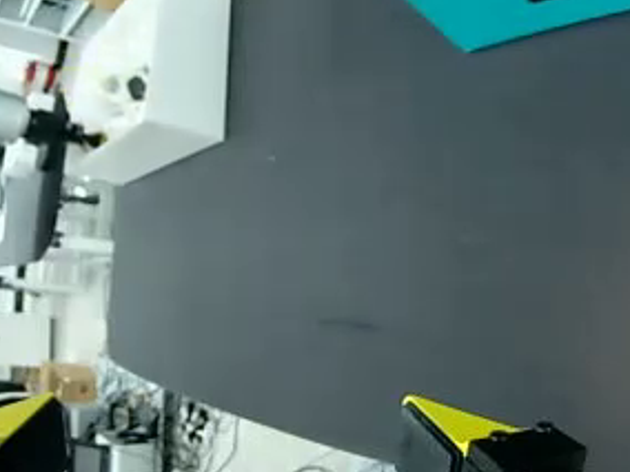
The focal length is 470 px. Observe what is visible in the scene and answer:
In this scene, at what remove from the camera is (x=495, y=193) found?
0.408m

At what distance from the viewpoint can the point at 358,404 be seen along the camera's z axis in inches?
18.78

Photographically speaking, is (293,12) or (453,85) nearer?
(453,85)

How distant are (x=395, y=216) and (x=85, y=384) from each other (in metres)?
2.825

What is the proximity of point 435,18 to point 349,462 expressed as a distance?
1.328m

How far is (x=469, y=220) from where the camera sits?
16.66 inches

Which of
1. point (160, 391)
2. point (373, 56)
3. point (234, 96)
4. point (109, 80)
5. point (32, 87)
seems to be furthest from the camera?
point (32, 87)

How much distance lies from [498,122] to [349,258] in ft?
0.705

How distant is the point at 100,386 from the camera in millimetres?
2483

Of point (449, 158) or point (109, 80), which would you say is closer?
point (449, 158)

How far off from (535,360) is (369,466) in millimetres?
967

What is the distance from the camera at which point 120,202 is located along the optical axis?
96.1 centimetres

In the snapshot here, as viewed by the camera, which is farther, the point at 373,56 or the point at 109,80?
the point at 109,80

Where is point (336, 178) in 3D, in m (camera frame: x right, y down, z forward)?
(0.025, -0.067, 0.545)

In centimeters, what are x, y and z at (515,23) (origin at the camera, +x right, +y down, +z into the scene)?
(19.1, -19.1, 37.3)

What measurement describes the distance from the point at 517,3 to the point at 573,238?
201mm

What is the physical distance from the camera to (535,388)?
0.355 meters

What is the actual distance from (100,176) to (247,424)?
1201mm

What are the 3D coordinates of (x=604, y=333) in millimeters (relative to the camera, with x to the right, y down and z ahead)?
(237, 76, 322)

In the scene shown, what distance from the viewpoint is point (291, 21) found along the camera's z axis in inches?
25.10

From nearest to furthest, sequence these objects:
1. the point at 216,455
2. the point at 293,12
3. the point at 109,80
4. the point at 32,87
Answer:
the point at 293,12 < the point at 109,80 < the point at 216,455 < the point at 32,87

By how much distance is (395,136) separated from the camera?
19.36 inches

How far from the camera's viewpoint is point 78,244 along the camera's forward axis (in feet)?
5.644
